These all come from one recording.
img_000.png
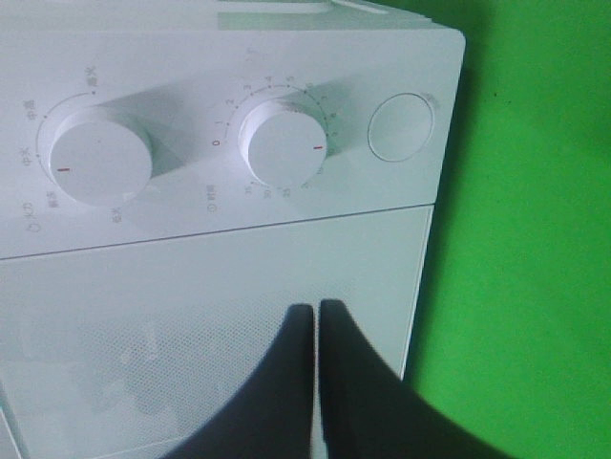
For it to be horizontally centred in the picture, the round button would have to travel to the left.
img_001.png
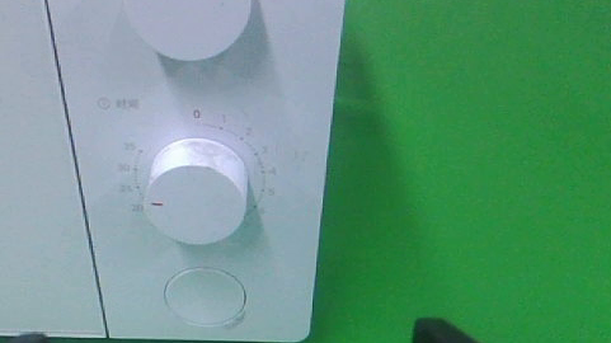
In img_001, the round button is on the left.
